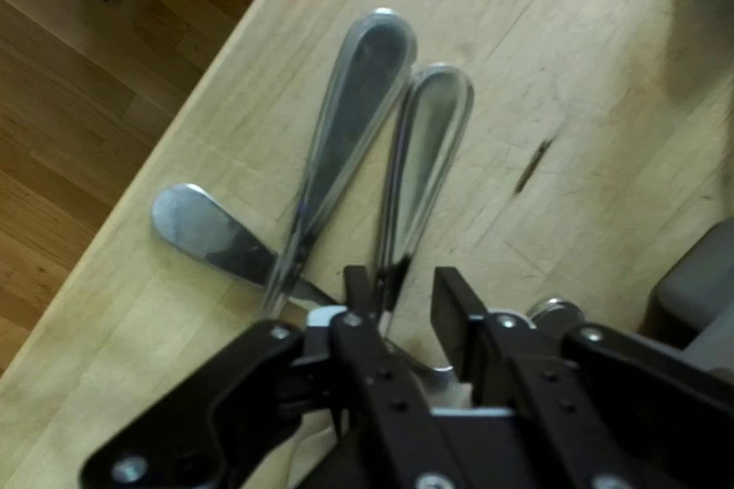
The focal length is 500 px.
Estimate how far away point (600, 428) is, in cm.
8.2
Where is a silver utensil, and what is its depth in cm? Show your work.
Position in the image: (437, 102)
Edges: (375, 285), (450, 66)
Span in the image = sqrt((450 - 375)^2 + (285 - 66)^2) = 231 px
Real span: about 7.6 cm
Depth = focal length * real span / span in the image = 500 * 7.6 / 231 = 16.5 cm
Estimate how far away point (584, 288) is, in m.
0.185
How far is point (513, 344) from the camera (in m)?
0.116
